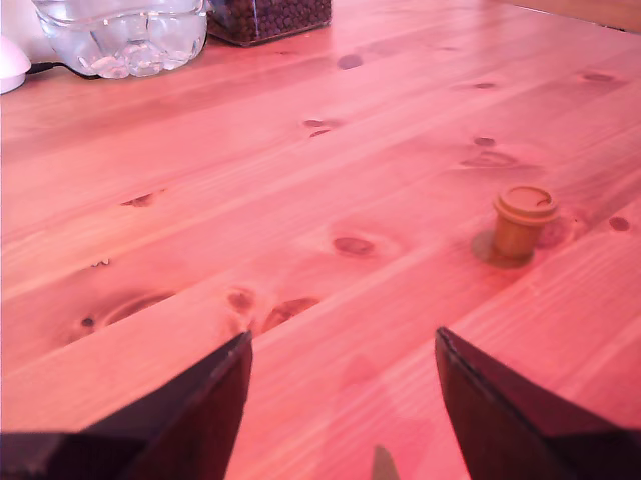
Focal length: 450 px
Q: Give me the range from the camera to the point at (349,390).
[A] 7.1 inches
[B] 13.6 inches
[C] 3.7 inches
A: [A] 7.1 inches
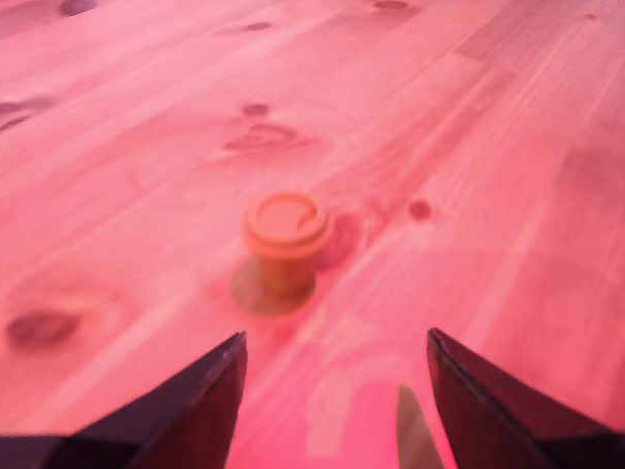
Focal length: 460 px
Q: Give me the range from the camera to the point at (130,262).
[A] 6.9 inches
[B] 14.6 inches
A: [A] 6.9 inches
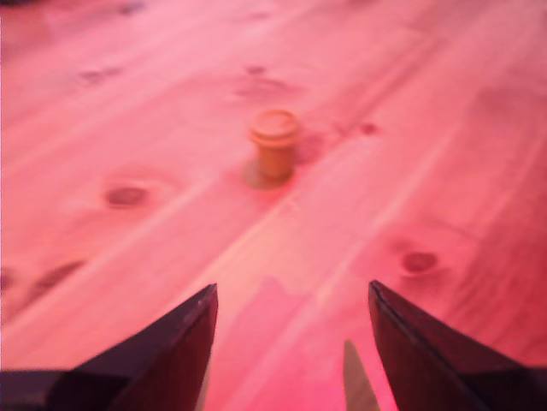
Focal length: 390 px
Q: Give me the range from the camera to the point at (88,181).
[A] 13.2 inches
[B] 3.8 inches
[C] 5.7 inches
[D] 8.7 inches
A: [D] 8.7 inches
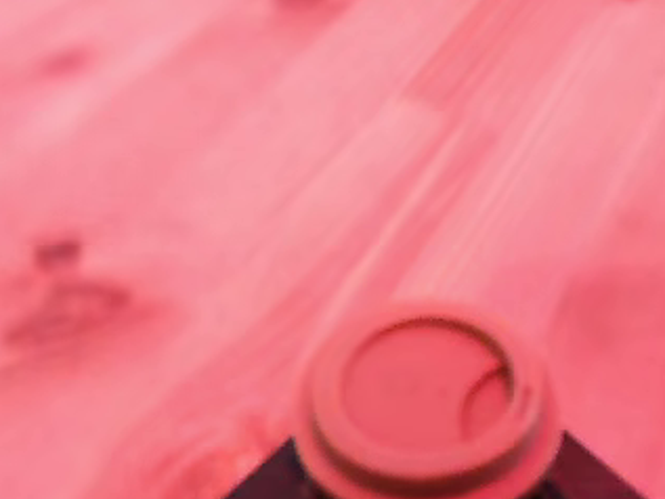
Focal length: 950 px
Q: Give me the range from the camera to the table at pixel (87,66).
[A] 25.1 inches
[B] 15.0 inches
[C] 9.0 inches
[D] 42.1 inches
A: [B] 15.0 inches
